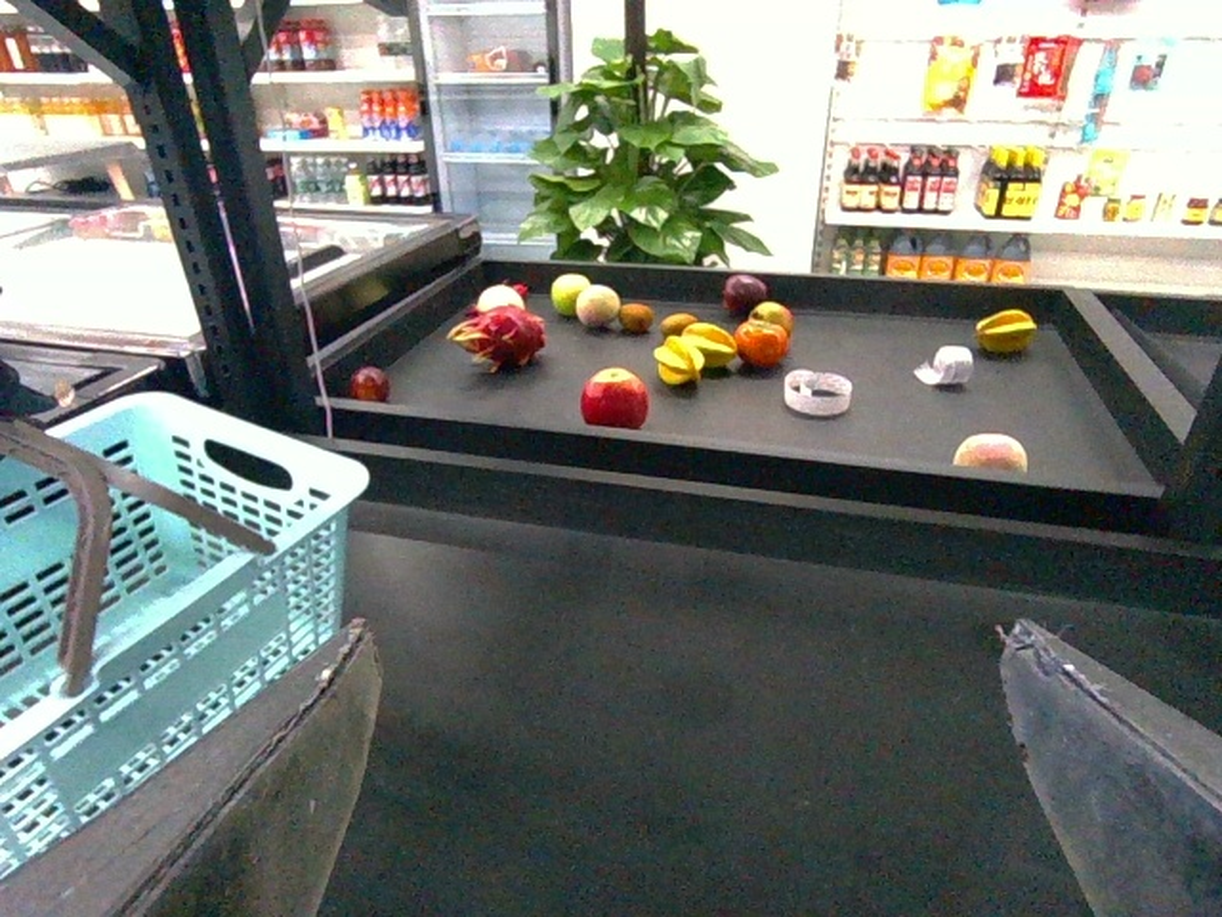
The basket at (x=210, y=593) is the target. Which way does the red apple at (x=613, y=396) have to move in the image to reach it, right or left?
left
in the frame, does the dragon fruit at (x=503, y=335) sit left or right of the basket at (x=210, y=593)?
right
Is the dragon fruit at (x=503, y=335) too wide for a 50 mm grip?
yes
